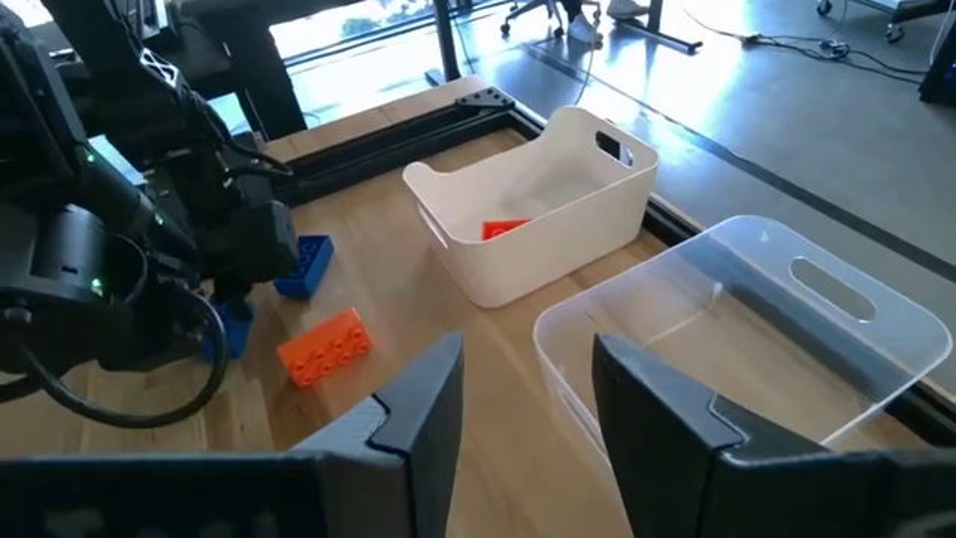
From the fingertips, the nearer of the blue block near <320, 248> and the orange block near <333, 344> is the orange block.
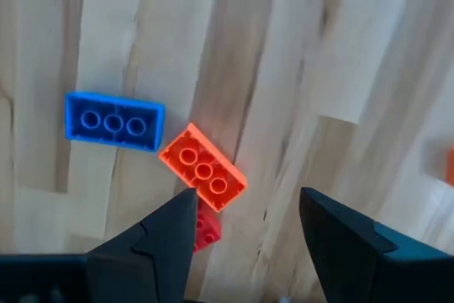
From the fingertips, the nearer of the blue block near <108, 120> and the orange block near <191, 156> is the orange block.
